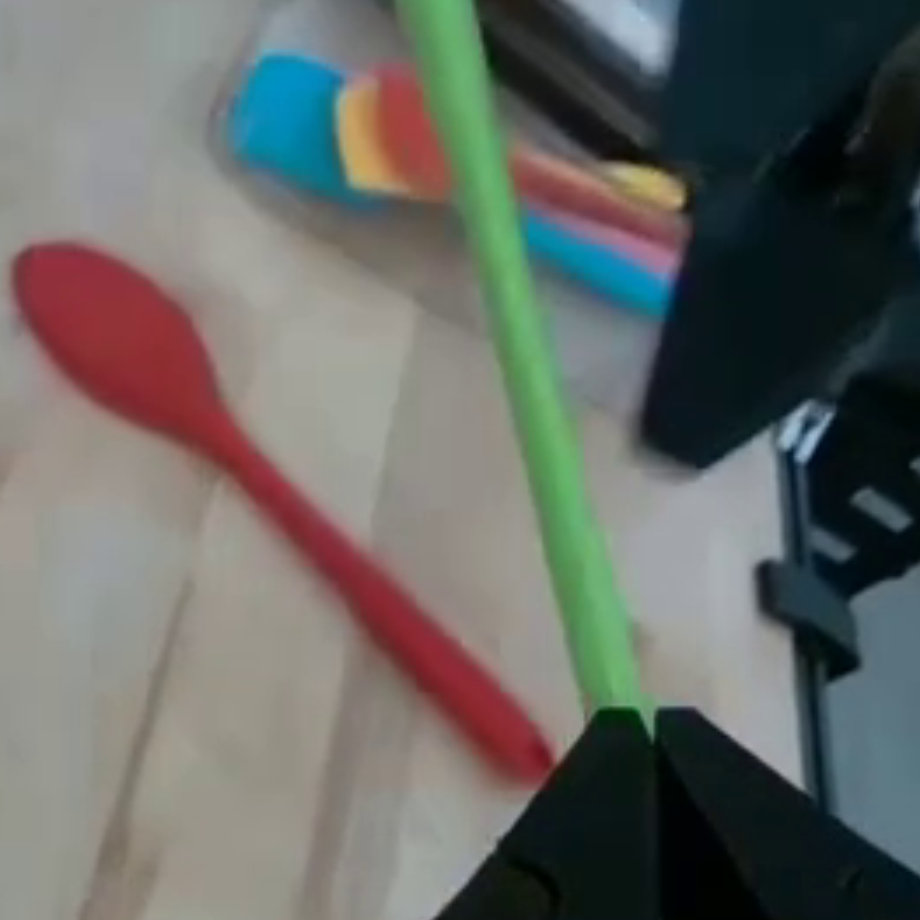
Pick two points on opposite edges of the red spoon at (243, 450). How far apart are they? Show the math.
Actual size ≈ 16.9 cm
Endpoints: (26, 253), (495, 679)
Apparent size = √((495 − 26)² + (679 − 253)²) = 634 px
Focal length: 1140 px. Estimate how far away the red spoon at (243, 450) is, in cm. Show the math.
Distance = focal length × actual size / apparent size = 1140 × 16.9 / 634 = 30.4 cm
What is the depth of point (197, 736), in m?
0.27
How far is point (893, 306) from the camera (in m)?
0.19
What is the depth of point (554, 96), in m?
0.51
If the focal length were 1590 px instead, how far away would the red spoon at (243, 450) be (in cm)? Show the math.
Distance = focal length × actual size / apparent size = 1590 × 16.9 / 634 = 42.4 cm
